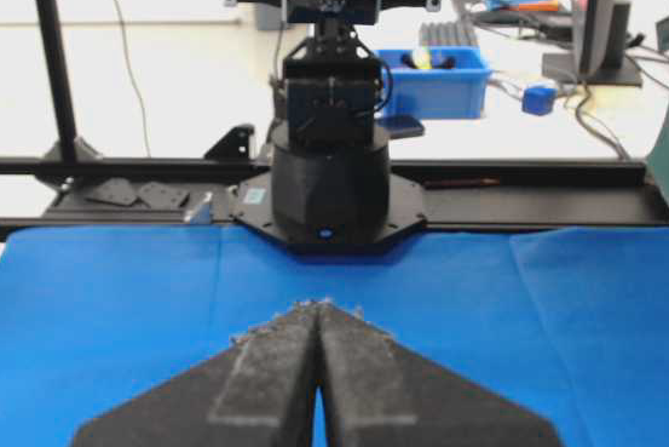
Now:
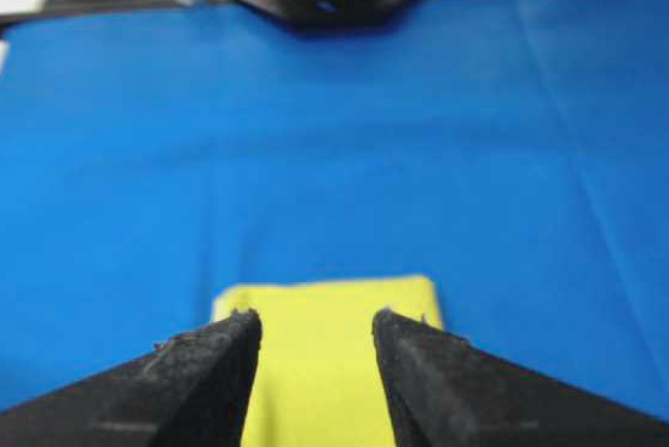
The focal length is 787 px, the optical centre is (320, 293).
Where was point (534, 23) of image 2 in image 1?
[528, 264]
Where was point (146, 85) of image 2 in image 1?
[140, 296]
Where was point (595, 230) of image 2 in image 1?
out of view
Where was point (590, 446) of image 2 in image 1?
on the gripper
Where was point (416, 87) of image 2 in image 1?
[412, 317]
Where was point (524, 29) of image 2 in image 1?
[518, 269]
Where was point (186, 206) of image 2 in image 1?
hidden
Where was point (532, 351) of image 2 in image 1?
out of view
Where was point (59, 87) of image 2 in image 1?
[52, 292]
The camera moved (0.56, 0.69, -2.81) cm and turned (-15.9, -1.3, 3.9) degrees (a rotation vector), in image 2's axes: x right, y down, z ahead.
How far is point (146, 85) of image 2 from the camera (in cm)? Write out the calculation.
Match in image 1: (140, 296)
Lens distortion: small
Corrected for the turn = (140, 296) rotated by (15.9, 1.3, -3.9) degrees = (146, 85)
Disparity in x = 146 − 146 = 0 px, too small to triangulate
Depth ≈ 71.3 cm
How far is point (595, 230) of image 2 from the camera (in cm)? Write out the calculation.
Match in image 1: out of view, so can't triangulate
Depth ≈ 56.2 cm
